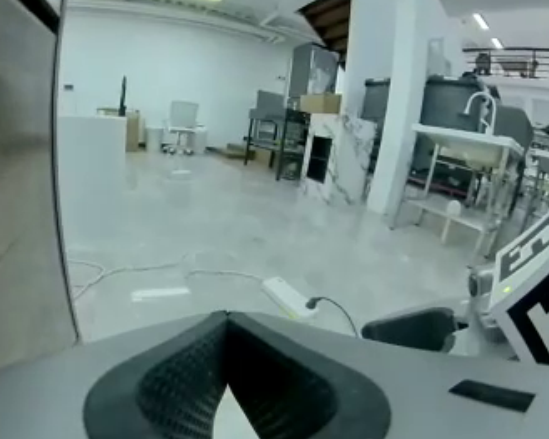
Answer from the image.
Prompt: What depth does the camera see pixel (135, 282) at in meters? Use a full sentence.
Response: The depth of pixel (135, 282) is 0.78 metres.

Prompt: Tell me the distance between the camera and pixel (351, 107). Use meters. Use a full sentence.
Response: Along the camera's viewing axis, pixel (351, 107) is 2.89 metres out.

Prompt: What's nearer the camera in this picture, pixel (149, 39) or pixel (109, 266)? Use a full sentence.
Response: Weighing pixel (149, 39) against pixel (109, 266) for camera distance, the nearer is pixel (109, 266).

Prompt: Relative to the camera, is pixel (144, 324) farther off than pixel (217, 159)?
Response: no

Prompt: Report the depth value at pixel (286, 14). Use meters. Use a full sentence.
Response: The image puts pixel (286, 14) at a depth of 3.72 metres.

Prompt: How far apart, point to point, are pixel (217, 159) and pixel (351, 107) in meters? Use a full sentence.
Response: The straight-line distance between pixel (217, 159) and pixel (351, 107) is 2.07 metres.

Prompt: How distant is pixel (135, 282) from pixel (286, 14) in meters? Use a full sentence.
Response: Between pixel (286, 14) and pixel (135, 282), the distance is 4.91 metres.

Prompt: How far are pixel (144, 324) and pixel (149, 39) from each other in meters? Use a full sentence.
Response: The straight-line distance between pixel (144, 324) and pixel (149, 39) is 4.91 metres.

